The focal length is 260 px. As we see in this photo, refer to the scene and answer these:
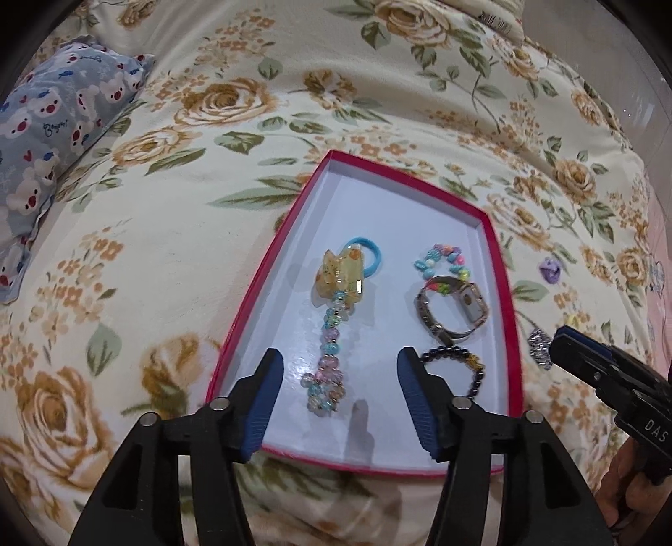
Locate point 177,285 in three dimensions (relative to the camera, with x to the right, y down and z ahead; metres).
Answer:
(-0.131, -0.002, 0.178)

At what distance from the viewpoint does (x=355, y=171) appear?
28.2cm

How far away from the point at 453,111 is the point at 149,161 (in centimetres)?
56.1

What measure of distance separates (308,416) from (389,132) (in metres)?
0.446

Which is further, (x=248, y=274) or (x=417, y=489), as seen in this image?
(x=248, y=274)

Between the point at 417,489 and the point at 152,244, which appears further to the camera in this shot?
the point at 152,244

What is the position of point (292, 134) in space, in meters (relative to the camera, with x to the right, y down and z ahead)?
(-0.073, -0.237, 0.344)

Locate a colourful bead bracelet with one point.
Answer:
[441,254]

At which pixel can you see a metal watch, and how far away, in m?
(470,303), 0.210 m

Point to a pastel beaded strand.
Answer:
[328,370]

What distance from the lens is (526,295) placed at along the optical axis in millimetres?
254

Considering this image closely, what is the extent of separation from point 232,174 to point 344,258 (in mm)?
199

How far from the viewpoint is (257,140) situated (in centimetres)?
32.4

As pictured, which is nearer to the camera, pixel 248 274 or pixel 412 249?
pixel 248 274

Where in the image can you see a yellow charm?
[342, 276]

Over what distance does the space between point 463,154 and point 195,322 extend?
19.43 inches

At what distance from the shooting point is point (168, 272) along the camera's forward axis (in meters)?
0.187

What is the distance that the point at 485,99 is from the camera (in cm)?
38.0

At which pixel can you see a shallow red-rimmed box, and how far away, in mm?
[390, 209], 272 mm

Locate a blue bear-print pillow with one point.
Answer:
(55, 122)

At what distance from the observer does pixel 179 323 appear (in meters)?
0.159

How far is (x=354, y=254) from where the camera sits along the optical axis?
0.186m

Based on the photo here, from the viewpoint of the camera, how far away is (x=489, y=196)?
0.347m
